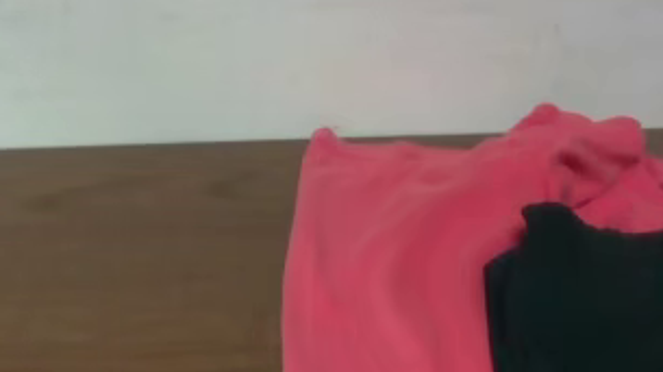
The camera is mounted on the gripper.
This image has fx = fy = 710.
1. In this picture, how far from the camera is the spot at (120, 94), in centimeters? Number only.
58.0
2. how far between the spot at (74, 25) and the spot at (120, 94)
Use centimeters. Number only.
6.7
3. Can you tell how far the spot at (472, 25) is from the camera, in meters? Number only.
0.603
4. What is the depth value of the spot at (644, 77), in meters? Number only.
0.647
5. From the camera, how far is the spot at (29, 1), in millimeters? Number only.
536
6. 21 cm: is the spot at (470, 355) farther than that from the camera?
yes
